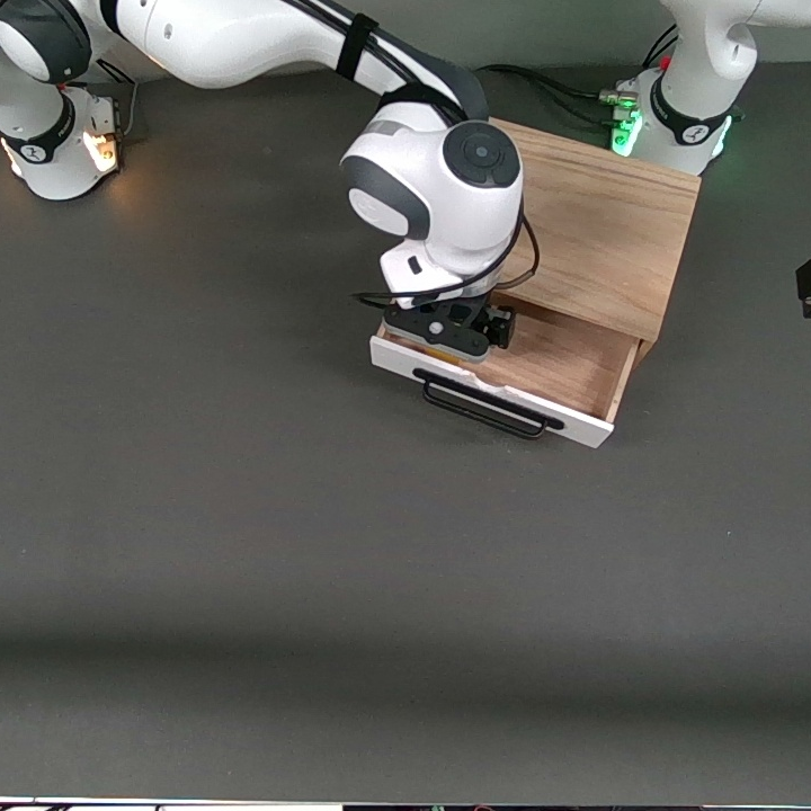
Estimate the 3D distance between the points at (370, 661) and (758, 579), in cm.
53.9
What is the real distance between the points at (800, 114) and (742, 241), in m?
0.290
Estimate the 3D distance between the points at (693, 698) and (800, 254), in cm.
71.6
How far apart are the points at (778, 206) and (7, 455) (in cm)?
128.7
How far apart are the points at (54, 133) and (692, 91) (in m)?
0.962
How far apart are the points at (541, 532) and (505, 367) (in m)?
0.240
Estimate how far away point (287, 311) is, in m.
1.175
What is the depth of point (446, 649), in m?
0.988
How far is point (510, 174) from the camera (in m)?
0.630
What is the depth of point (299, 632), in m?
1.003
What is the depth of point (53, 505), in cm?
107.5
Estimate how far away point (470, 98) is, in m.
0.703
